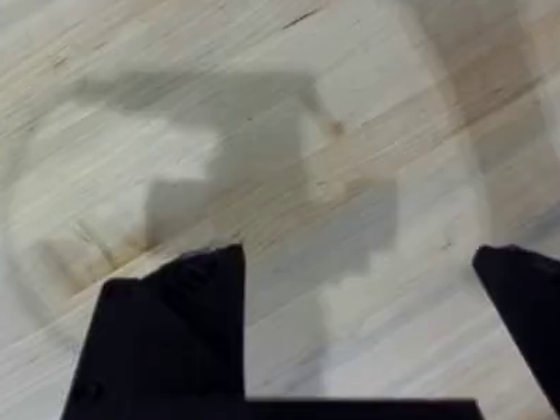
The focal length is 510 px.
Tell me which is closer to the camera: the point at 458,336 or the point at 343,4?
the point at 343,4

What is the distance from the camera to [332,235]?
1.321 ft

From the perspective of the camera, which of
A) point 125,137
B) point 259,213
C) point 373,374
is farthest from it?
point 373,374

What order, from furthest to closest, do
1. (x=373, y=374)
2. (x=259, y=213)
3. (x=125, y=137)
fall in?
(x=373, y=374), (x=259, y=213), (x=125, y=137)

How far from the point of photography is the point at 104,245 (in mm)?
369

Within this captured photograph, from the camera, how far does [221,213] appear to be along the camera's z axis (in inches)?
15.12

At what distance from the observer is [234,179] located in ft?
1.258

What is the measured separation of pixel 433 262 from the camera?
1.381 feet

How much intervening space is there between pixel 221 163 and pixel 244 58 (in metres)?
0.079

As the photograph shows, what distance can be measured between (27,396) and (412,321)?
306 mm

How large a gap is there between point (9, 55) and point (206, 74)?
0.452 ft

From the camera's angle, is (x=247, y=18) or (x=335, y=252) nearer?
(x=247, y=18)

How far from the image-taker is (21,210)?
356mm

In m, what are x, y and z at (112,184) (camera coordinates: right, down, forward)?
(-0.123, -0.019, 0.366)

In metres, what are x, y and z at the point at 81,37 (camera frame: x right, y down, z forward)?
(-0.140, -0.122, 0.354)

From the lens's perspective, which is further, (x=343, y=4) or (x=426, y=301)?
(x=426, y=301)

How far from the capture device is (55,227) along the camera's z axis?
0.361m

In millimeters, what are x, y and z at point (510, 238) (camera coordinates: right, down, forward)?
(188, 24, 433)

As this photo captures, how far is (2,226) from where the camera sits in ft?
1.162

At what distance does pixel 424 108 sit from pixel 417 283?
0.139m

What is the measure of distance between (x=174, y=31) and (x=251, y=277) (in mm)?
191

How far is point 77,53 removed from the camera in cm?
35.4

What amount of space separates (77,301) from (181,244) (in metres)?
0.088
